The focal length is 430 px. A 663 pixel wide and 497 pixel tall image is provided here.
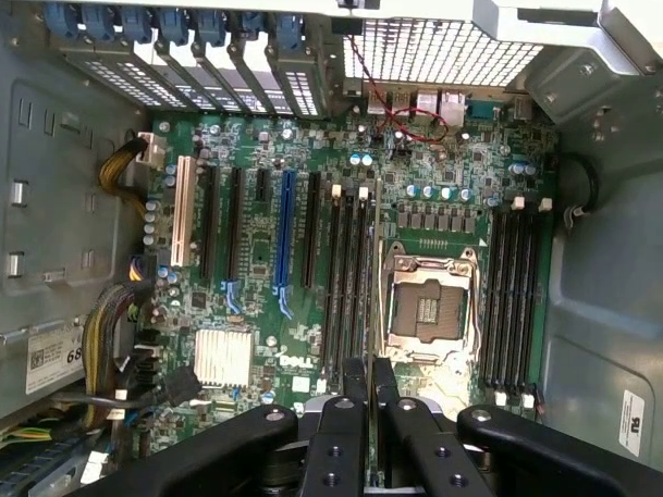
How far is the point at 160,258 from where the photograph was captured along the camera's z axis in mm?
342

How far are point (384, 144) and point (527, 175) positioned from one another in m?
0.112

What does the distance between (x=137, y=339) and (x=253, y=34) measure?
247 millimetres

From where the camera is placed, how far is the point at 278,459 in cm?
9.7

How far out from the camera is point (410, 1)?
0.184 meters

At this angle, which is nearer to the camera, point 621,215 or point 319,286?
point 621,215

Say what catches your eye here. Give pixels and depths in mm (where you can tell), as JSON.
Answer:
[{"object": "socket", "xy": [427, 310], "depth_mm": 332}, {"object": "ram", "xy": [373, 266]}]

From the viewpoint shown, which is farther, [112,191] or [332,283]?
[332,283]

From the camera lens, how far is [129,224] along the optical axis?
33.1cm

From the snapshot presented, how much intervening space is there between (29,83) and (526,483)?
0.919 ft

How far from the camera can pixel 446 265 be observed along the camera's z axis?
330 millimetres

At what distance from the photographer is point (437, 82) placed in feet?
0.964

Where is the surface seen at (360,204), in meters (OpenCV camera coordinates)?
(0.023, -0.034, 0.332)

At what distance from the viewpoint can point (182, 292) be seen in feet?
1.136

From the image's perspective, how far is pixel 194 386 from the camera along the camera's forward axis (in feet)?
0.996

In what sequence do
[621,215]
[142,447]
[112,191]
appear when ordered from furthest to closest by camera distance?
[142,447] > [112,191] > [621,215]

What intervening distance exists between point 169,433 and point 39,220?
0.668 ft

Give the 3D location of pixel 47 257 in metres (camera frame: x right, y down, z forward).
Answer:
(-0.167, 0.005, 0.249)
